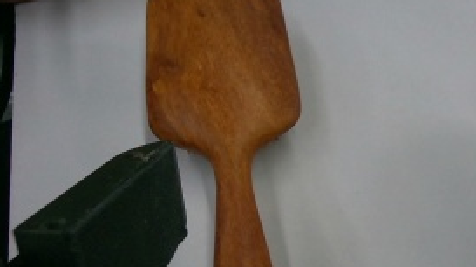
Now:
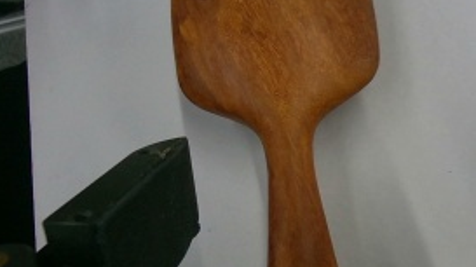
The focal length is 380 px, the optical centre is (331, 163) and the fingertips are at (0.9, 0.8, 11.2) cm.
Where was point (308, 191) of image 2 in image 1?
[247, 198]
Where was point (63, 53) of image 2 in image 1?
[46, 109]
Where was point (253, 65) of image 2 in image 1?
[208, 110]
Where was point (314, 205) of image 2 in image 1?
[251, 208]
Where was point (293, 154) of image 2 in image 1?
[236, 171]
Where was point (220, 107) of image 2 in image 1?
[181, 140]
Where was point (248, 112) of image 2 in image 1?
[203, 143]
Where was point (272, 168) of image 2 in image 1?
[220, 182]
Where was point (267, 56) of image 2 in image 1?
[218, 105]
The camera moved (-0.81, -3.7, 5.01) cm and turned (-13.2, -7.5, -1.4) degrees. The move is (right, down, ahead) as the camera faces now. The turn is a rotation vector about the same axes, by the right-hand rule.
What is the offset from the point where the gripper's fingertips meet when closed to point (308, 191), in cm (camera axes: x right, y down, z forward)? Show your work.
Same point in image 1: (247, 198)
Lens distortion: small
Corrected for the turn = (247, 198) rotated by (13.2, 7.5, 1.4) degrees = (298, 109)
Disparity in y = 109 - 191 = -82 px
Pixels from centre = 109 - 163 = -54 px
Depth = (focal length · move down - pixels from centre · move ahead) / disparity = (380 · (-3.7) - (-54) · 5.01) / (-82) = (-1406 - (-270.54)) / (-82) = -1135.46 / (-82) = 13.8 cm
Right of the camera = (x - centre x) · depth / focal length = (308 - 331) · 13.8 / 380 = -0.8 cm
Down from the camera = (y - centre y) · depth / focal length = (191 - 163) · 13.8 / 380 = 1.0 cm
Offset = (right, down, depth) - fingertips = (-0.8, 1.0, 13.8) - (0.9, 0.8, 11.2) = (-1.7, 0.2, 2.6) cm
Between the fingers? no
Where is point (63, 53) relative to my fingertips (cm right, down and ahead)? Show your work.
Same point in image 1: (46, 109)
Lens distortion: small
Corrected for the turn = (46, 109) rotated by (13.2, 7.5, 1.4) degrees = (105, 17)
Disparity in x = 105 - 63 = 42 px
Pixels from centre = 105 - 331 = -226 px
Depth = (focal length · move right - pixels from centre · move ahead) / disparity = (380 · (-0.81) - (-226) · 5.01) / 42 = (-307.8 - (-1132.26)) / 42 = 824.46 / 42 = 19.6 cm
Right of the camera ≈ -14.0 cm
Down from the camera ≈ -5.8 cm
Offset = (right, down, depth) - fingertips = (-14.0, -5.8, 19.6) - (0.9, 0.8, 11.2) = (-14.9, -6.6, 8.4) cm
Between the fingers? no
